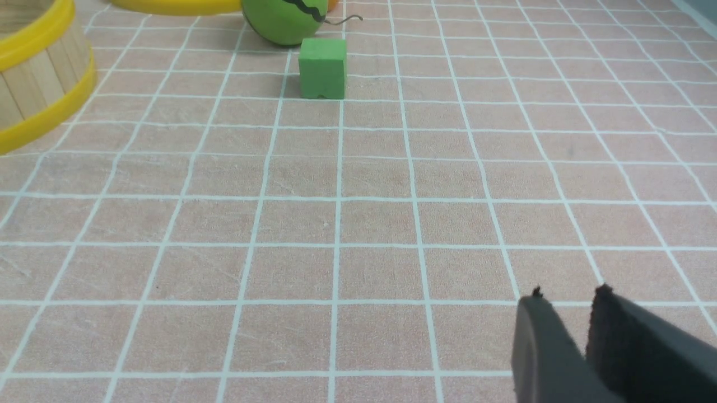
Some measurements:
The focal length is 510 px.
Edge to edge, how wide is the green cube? Roughly 0.036 metres.
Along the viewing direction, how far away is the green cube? Roughly 0.391 metres.
